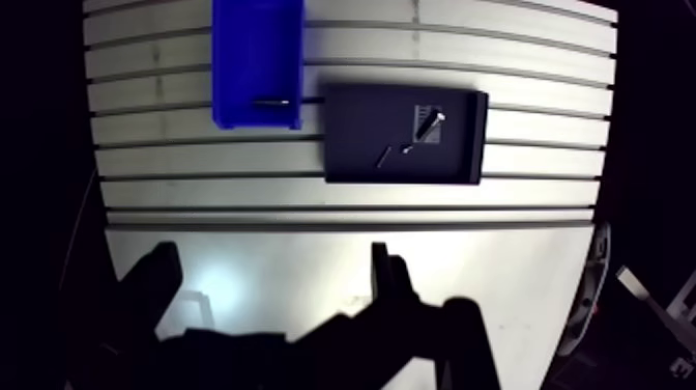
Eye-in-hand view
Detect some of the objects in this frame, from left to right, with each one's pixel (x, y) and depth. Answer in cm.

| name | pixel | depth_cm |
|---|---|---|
| blue plastic bin | [257, 45] | 46.9 |
| black tray | [370, 129] | 51.1 |

